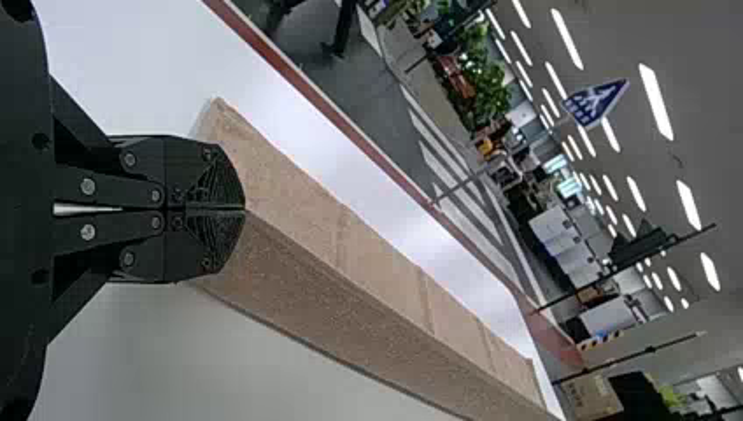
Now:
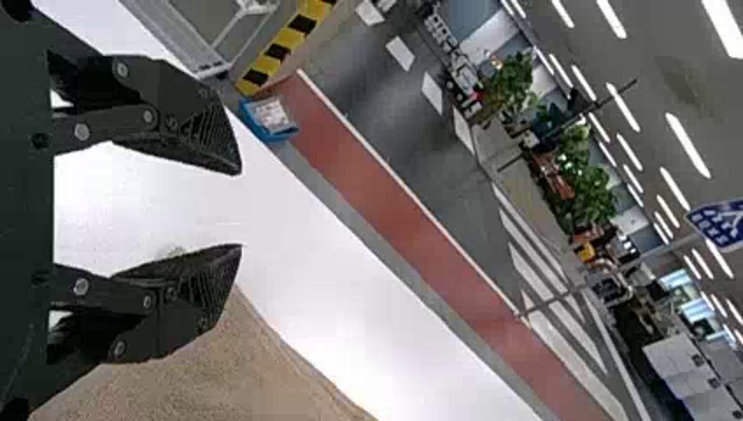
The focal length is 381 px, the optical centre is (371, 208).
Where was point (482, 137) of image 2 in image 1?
[388, 38]
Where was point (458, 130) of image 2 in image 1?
[364, 31]
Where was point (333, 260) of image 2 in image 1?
[310, 127]
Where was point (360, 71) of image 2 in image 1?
out of view
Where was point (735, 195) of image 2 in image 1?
[599, 82]
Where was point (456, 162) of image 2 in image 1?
[366, 65]
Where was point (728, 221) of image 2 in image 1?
[590, 104]
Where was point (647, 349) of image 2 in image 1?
[531, 222]
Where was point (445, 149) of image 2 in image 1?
[355, 52]
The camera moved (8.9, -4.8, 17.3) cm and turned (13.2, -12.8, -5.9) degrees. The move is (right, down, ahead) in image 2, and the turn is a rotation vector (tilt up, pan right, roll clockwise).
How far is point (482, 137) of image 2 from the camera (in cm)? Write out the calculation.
In image 1: (388, 38)
Lens distortion: small
Without the rotation = (388, 38) rotated by (-13.2, 12.8, 5.9) degrees = (484, 138)
Parallax in x = 484 - 482 = 2 px, too small to triangulate
Depth by eye ≈ 816.5 cm
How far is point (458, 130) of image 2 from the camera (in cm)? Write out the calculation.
In image 1: (364, 31)
Lens distortion: small
Without the rotation = (364, 31) rotated by (-13.2, 12.8, 5.9) degrees = (461, 131)
Parallax in x = 461 - 458 = 3 px, too small to triangulate
Depth by eye ≈ 682.3 cm
